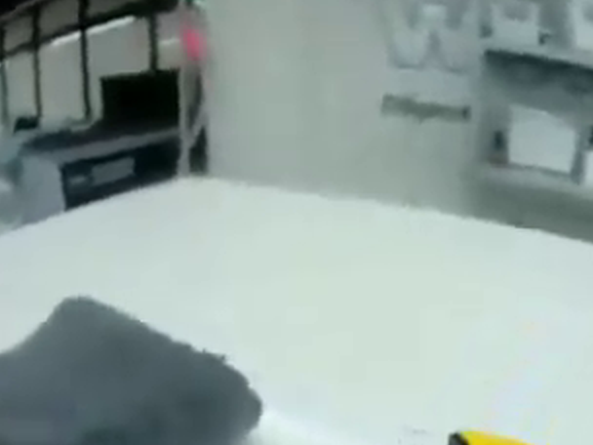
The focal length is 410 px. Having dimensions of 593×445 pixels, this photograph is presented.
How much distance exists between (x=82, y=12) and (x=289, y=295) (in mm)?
4463

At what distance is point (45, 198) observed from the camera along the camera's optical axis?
6.169 feet

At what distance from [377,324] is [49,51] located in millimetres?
4927

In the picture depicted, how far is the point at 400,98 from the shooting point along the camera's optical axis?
2349 mm

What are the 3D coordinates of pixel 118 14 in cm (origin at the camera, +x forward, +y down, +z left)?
(344.0, -210.3, 163.6)

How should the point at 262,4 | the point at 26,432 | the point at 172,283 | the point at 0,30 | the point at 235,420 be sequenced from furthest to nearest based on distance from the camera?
1. the point at 0,30
2. the point at 262,4
3. the point at 172,283
4. the point at 235,420
5. the point at 26,432

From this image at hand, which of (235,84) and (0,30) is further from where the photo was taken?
(0,30)

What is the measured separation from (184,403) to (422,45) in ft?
8.06

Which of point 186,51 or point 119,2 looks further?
point 119,2

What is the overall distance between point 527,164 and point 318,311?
73.16 inches

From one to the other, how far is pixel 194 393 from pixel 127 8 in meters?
4.15

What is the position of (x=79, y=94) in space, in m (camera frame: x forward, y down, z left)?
(3.847, -1.428, 2.258)

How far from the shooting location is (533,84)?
78.03 inches

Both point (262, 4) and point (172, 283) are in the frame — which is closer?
point (172, 283)

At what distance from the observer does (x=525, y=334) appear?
37.0 centimetres

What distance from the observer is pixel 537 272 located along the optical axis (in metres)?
0.53

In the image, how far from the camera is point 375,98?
2.40 meters

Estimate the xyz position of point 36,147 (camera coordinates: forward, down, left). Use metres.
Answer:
(1.833, -0.422, 1.339)

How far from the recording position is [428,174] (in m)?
2.40

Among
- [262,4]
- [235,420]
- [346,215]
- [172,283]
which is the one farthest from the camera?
[262,4]

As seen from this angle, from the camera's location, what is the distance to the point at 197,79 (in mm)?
2521

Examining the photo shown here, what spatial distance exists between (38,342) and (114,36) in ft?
13.58

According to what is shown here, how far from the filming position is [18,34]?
154.45 inches
